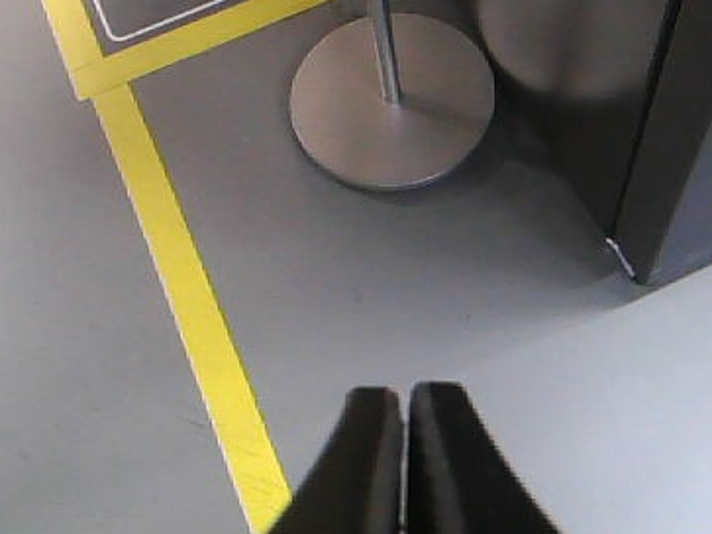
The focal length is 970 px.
The depth at the spot at (461, 279) is 1.15 m.
As for the spot at (689, 468) and the spot at (4, 348), the farther away is the spot at (4, 348).
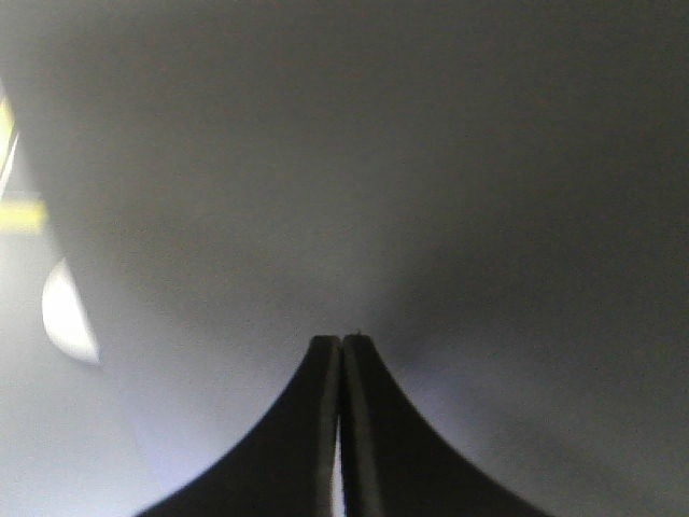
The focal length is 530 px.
The depth at the spot at (406, 483) is 0.07 m.
As for the spot at (324, 63) and the spot at (237, 337), the farther away is the spot at (237, 337).
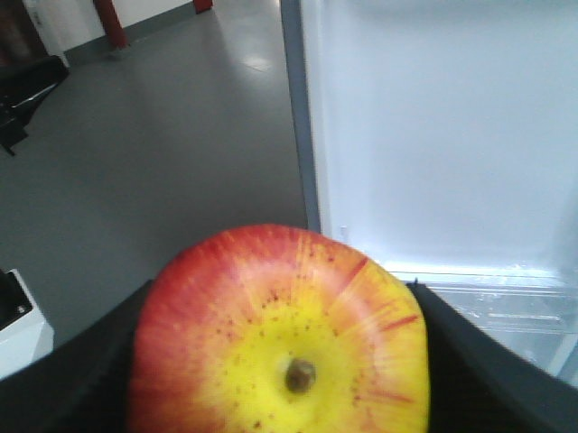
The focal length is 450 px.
The depth at the spot at (322, 410) is 0.08 m.
As for the spot at (168, 166) and the spot at (313, 406), the farther away is the spot at (168, 166).
